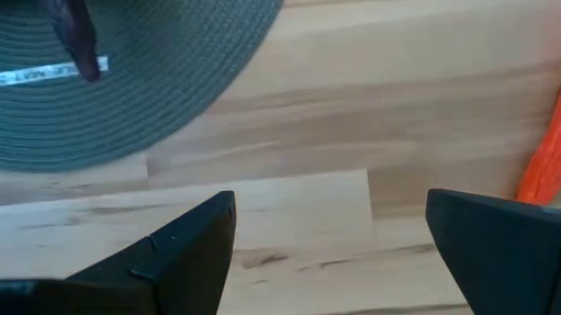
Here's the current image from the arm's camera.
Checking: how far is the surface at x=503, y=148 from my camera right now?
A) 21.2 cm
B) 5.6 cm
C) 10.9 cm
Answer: A
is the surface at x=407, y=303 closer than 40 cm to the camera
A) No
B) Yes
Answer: B
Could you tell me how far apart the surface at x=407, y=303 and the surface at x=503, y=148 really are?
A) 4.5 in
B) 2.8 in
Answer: A
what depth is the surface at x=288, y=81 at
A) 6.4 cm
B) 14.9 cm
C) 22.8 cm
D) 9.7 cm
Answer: C
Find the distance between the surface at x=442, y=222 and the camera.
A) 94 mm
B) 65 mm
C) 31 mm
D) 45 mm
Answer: A
